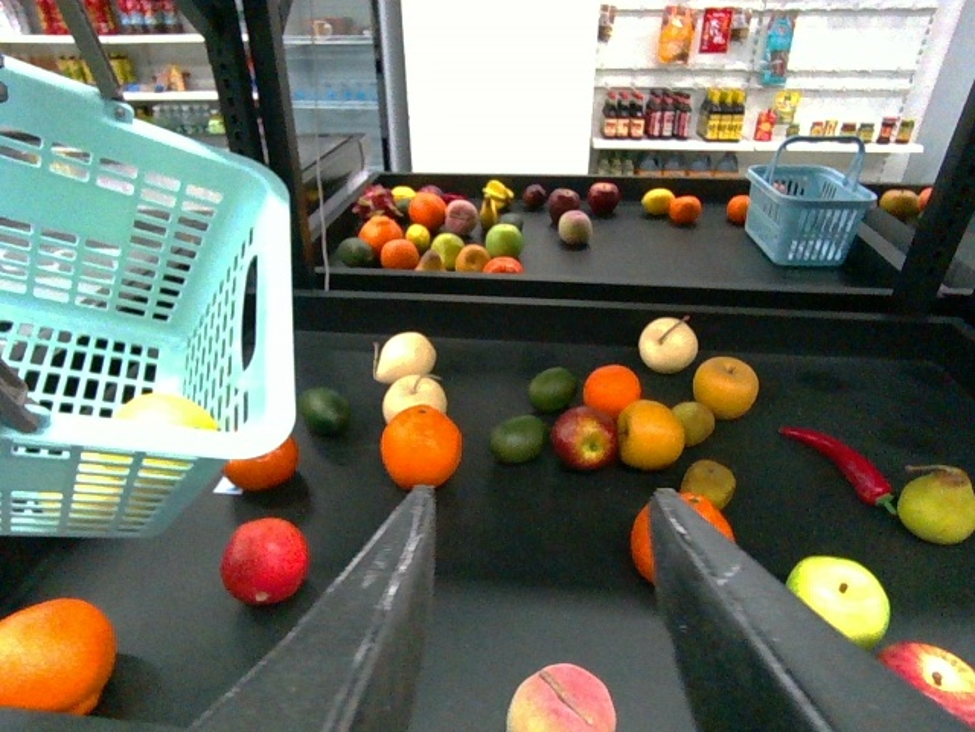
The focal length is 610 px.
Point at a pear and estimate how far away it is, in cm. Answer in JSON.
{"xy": [937, 505], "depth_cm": 62.5}
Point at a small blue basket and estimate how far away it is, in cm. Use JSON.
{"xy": [811, 206], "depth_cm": 138.9}
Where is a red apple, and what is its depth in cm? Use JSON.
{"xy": [582, 436], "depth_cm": 74.0}
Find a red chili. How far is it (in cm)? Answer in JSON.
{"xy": [837, 459], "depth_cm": 76.0}
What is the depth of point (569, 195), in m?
1.843
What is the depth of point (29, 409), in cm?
28.8
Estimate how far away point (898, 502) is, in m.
0.699
